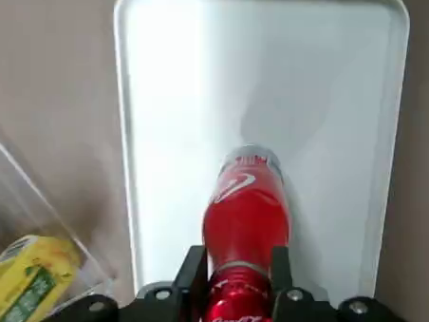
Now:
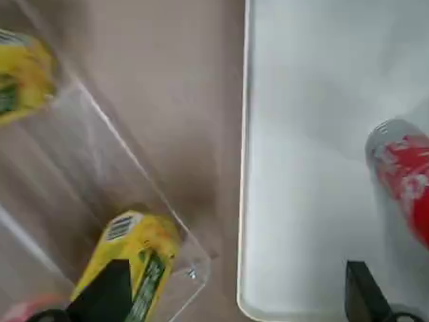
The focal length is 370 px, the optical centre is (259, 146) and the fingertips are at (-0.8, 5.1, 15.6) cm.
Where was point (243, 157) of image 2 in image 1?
[128, 180]
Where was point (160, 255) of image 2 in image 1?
[51, 272]
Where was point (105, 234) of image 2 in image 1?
[0, 257]
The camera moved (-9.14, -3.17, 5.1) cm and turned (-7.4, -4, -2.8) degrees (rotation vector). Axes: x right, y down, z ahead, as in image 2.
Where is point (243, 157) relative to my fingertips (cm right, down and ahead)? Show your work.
In image 1: (128, 180)
Lens distortion: small
With the camera's turn undone = (128, 180) rotated by (7.4, 4, 2.8) degrees = (156, 126)
Disparity in x = 156 - 243 = -87 px
Pixels from centre = 156 - 259 = -103 px
Depth = (focal length * move right - pixels from centre * move ahead) / disparity = (370 * (-9.14) - (-103) * 5.1) / (-87) = (-3381.8 - (-525.3)) / (-87) = -2856.5 / (-87) = 32.8 cm
Right of the camera = (x - centre x) * depth / focal length = (243 - 259) * 32.8 / 370 = -1.4 cm
Down from the camera = (y - centre y) * depth / focal length = (157 - 146) * 32.8 / 370 = 1.0 cm
From the fingertips = (right, down, depth) - fingertips = (-1.4, 1.0, 32.8) - (-0.8, 5.1, 15.6) = (-0.6, -4.1, 17.2) cm
If I closed now, would that point be between the fingertips? no
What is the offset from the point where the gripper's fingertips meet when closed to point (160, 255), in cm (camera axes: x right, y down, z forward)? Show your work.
In image 1: (51, 272)
Lens distortion: small
With the camera's turn undone = (51, 272) rotated by (7.4, 4, 2.8) degrees = (85, 208)
Disparity in x = 85 - 160 = -75 px
Pixels from centre = 85 - 259 = -174 px
Depth = (focal length * move right - pixels from centre * move ahead) / disparity = (370 * (-9.14) - (-174) * 5.1) / (-75) = (-3381.8 - (-887.4)) / (-75) = -2494.4 / (-75) = 33.3 cm
Right of the camera = (x - centre x) * depth / focal length = (160 - 259) * 33.3 / 370 = -8.9 cm
Down from the camera = (y - centre y) * depth / focal length = (255 - 146) * 33.3 / 370 = 9.8 cm
From the fingertips = (right, down, depth) - fingertips = (-8.9, 9.8, 33.3) - (-0.8, 5.1, 15.6) = (-8.1, 4.7, 17.7) cm
If I closed now, would that point be between the fingertips? no
